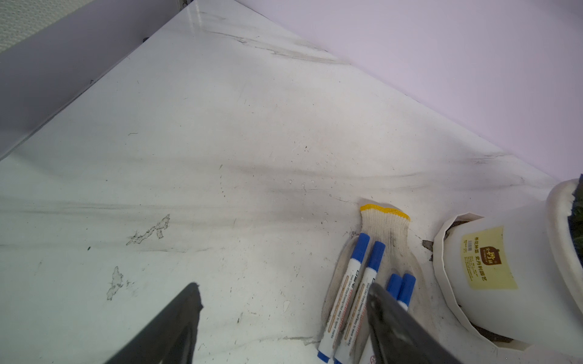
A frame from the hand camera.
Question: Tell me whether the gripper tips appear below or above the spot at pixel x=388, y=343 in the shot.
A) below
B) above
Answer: B

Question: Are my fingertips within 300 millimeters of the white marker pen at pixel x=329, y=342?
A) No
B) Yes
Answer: B

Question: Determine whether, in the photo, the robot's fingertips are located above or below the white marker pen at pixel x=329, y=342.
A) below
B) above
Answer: B

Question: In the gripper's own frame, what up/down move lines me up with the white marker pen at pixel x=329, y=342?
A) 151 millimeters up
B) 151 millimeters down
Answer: B

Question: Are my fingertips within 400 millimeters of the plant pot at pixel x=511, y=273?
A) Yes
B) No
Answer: A

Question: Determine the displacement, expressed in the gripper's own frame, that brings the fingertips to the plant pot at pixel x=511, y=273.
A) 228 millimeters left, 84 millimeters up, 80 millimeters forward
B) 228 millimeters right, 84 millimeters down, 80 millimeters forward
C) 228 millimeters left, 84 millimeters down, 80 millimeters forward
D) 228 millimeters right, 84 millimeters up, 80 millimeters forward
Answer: B

